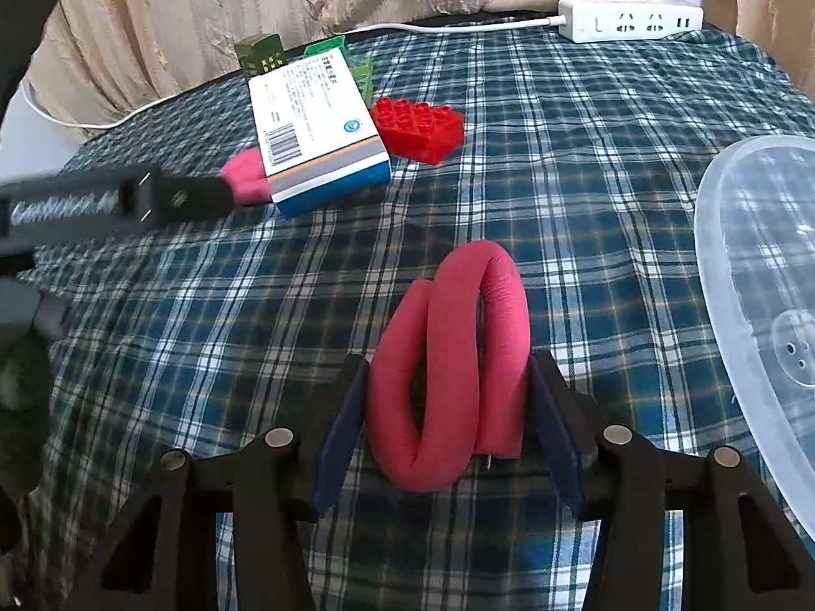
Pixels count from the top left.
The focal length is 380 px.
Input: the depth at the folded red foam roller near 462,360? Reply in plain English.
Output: Maybe 4.1 in.
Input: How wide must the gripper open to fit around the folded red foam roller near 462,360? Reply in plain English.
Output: Maybe 1.8 in.
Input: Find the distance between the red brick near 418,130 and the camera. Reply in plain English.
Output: About 8.1 in.
